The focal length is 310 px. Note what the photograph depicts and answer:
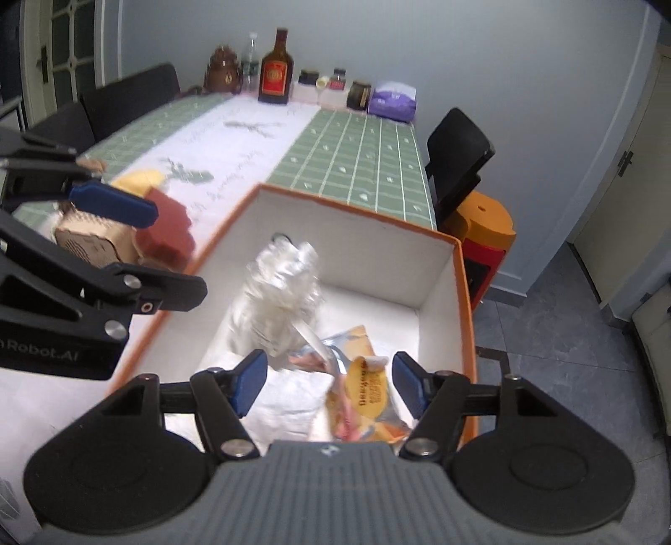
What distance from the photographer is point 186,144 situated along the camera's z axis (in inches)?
23.15

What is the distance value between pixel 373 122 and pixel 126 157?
2.274 ft

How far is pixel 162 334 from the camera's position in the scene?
187 mm

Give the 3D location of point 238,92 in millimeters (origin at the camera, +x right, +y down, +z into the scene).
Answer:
(-322, -655, 905)

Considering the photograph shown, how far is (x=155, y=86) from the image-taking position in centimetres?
73.9

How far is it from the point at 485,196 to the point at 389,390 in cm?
101.5

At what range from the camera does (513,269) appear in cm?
138.8

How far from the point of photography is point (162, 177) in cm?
44.3

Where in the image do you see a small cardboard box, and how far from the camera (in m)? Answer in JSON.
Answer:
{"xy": [92, 247], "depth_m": 0.283}

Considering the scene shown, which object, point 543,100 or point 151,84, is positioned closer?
point 151,84

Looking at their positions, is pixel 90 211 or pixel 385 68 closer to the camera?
pixel 90 211

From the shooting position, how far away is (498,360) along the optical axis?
4.133ft

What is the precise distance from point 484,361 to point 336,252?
1.194 m

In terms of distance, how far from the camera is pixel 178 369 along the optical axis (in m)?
0.220

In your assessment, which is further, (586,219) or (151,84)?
(586,219)

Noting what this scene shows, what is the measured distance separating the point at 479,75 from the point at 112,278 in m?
1.167

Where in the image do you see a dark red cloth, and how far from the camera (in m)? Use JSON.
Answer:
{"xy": [166, 231], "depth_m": 0.317}

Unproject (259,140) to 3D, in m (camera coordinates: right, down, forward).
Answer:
(-0.161, -0.318, 0.638)

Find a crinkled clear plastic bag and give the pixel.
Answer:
(281,289)

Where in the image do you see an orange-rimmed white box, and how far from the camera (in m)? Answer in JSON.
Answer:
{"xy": [462, 293], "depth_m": 0.258}

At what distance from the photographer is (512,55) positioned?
0.724 metres
